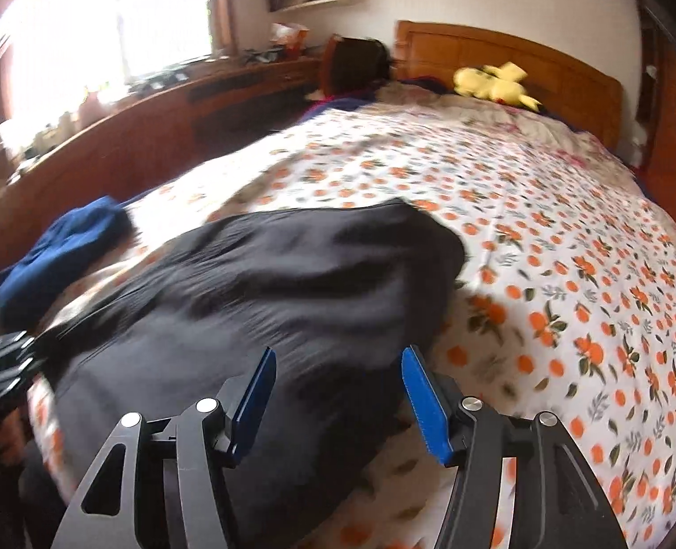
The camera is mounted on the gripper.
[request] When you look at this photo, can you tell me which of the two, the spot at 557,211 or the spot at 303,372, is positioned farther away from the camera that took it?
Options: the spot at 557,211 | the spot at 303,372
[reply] the spot at 557,211
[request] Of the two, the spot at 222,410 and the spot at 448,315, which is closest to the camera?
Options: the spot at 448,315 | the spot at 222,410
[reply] the spot at 222,410
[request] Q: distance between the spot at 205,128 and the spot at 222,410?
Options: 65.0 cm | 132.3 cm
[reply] 132.3 cm
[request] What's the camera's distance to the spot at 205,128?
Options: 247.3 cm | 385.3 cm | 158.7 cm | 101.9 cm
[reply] 101.9 cm
